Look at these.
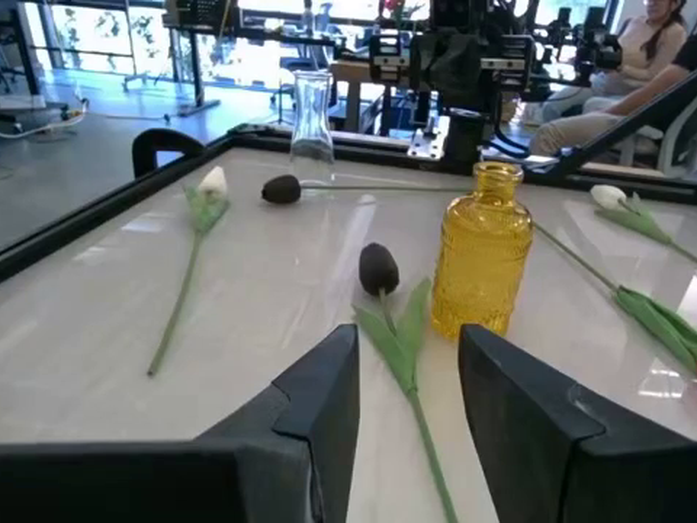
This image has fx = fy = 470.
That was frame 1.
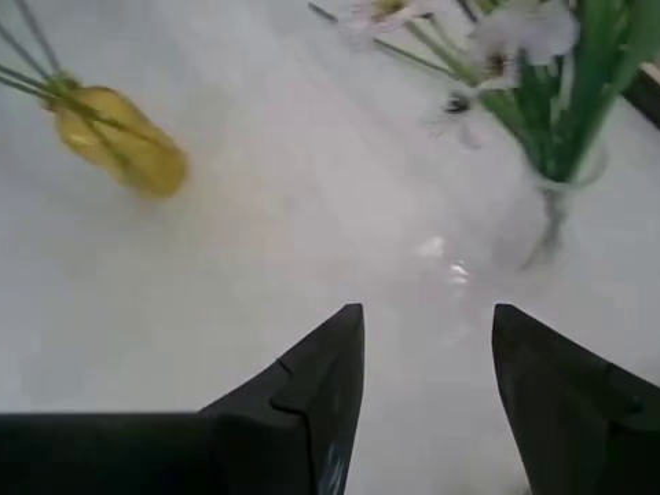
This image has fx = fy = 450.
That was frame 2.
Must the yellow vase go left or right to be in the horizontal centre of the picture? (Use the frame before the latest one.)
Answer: Left
